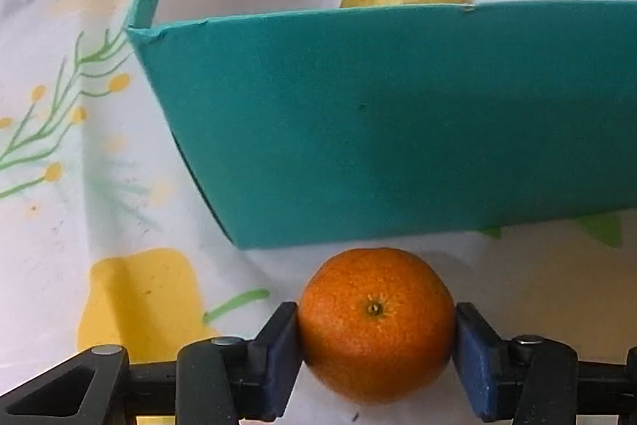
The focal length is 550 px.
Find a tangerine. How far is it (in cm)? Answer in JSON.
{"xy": [374, 309], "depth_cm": 12.8}
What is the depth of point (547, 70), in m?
0.13
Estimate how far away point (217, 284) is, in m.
0.20
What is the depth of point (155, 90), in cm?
13.0
